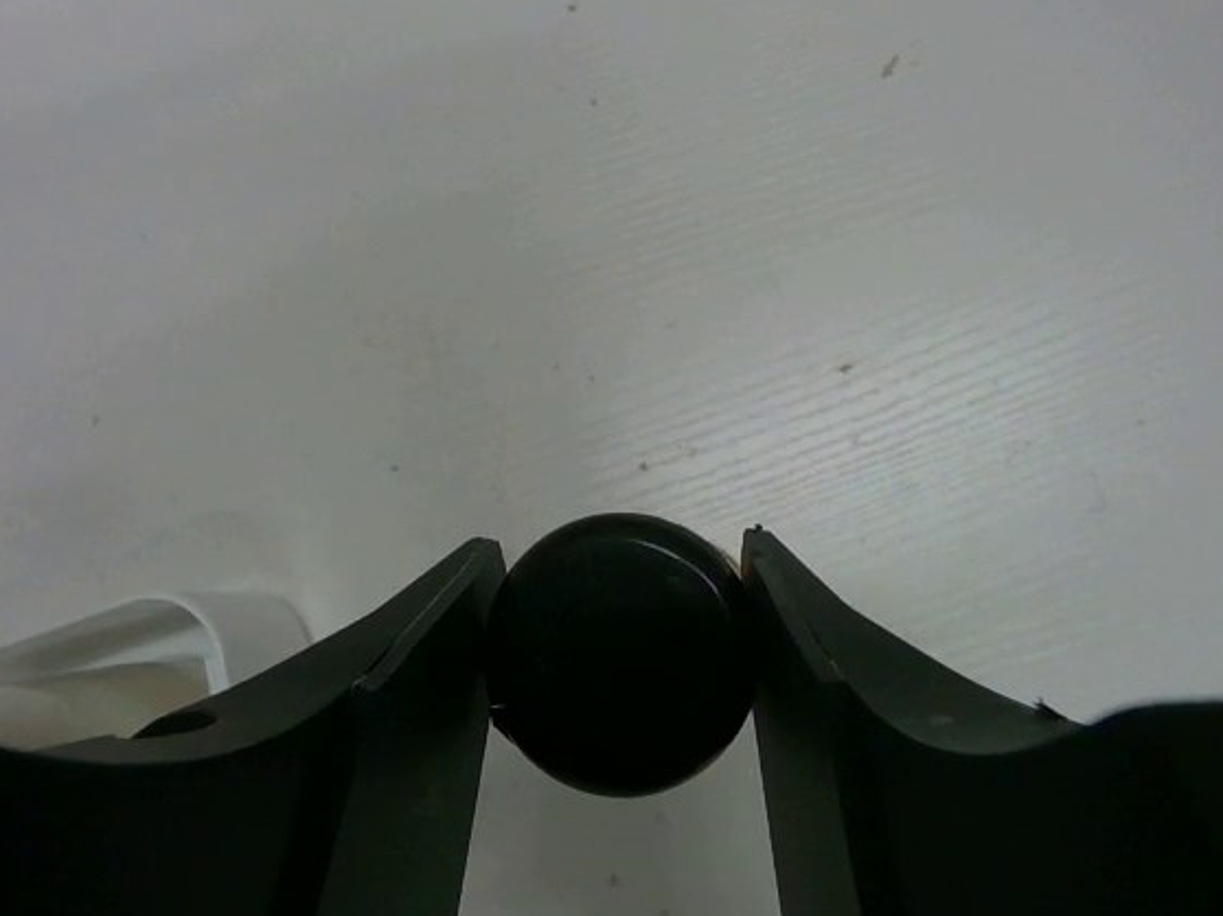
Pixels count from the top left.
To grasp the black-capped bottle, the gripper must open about 3.7 centimetres.
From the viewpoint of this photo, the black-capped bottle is 11.9 centimetres away.
